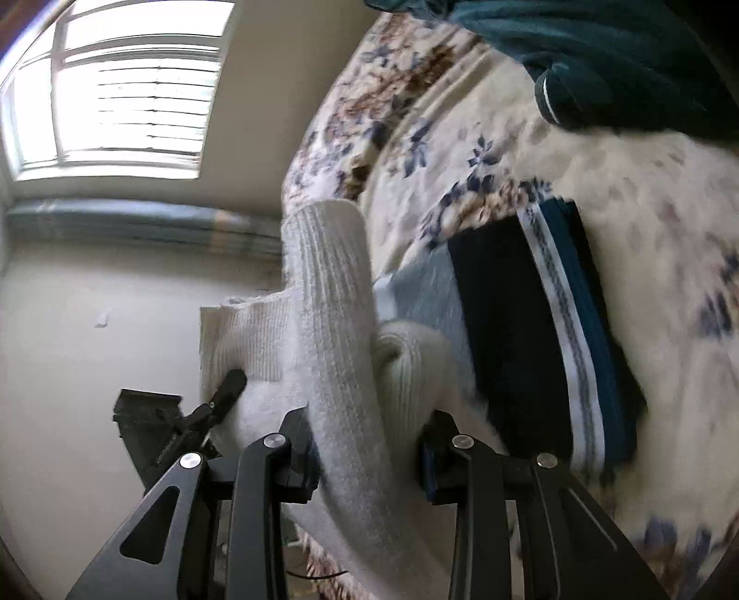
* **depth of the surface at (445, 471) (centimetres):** 7.1
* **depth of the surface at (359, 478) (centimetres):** 7.6
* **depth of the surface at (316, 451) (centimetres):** 8.1
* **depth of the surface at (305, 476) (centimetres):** 7.0
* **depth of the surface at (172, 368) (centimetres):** 186.7
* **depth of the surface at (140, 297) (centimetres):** 180.7
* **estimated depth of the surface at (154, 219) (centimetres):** 161.7
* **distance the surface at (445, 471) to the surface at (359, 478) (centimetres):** 2.6
